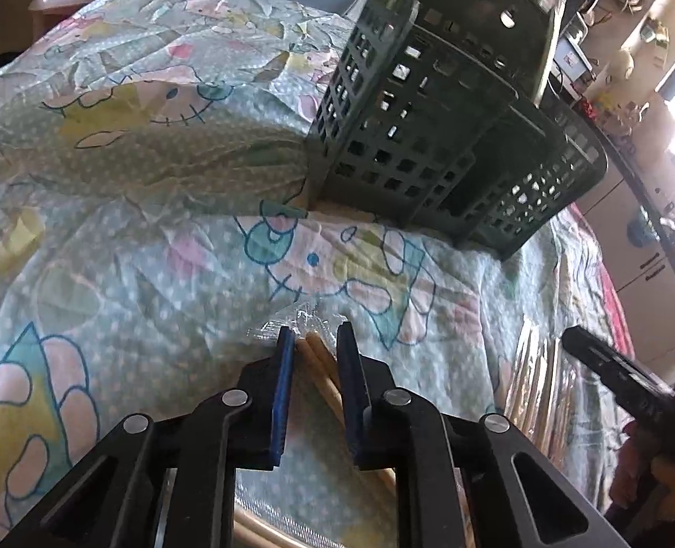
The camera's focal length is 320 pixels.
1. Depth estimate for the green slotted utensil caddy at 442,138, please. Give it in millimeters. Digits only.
139
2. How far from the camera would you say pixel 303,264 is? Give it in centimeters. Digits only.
14.5
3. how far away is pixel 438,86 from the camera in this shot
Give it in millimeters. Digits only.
114
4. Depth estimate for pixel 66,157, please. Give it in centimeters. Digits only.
10.9
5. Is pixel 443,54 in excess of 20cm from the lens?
No.
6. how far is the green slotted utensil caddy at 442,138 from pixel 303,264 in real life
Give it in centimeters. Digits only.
8.9
